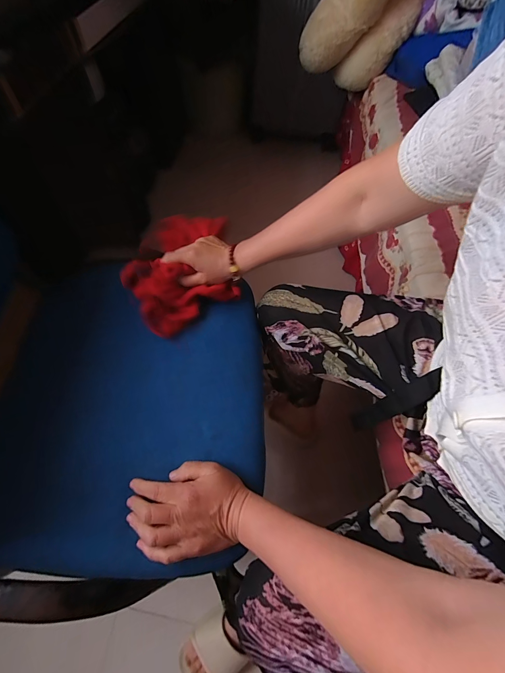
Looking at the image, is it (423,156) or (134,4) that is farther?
(134,4)

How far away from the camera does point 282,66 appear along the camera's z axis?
123.4 cm

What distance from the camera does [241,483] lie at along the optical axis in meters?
0.383

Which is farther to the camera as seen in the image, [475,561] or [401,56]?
[401,56]

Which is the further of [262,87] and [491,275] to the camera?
[262,87]

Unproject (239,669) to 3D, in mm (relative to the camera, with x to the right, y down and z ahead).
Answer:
(-29, 634, 617)

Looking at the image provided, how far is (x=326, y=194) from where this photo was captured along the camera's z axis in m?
0.387

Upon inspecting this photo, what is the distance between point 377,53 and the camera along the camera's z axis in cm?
101.0

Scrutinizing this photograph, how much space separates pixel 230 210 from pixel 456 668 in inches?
74.25

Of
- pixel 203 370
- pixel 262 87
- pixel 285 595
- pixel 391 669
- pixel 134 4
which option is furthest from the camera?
pixel 262 87

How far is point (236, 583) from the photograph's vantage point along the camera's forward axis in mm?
479

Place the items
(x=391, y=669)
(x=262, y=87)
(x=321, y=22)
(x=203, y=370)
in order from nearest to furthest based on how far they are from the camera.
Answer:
(x=391, y=669)
(x=203, y=370)
(x=321, y=22)
(x=262, y=87)

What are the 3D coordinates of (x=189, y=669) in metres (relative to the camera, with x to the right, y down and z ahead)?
(-0.126, 0.632, 0.609)

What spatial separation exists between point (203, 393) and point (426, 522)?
30.4cm

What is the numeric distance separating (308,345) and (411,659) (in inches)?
13.81

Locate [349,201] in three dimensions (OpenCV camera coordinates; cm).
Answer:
(11.7, -16.7, 36.6)

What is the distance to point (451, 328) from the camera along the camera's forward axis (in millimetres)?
296

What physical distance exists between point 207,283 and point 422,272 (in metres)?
0.453

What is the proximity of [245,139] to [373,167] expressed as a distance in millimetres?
1426

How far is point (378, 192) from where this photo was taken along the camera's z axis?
1.126 ft

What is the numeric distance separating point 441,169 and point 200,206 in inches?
65.96

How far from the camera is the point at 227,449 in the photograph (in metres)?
0.413

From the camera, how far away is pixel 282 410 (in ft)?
2.727
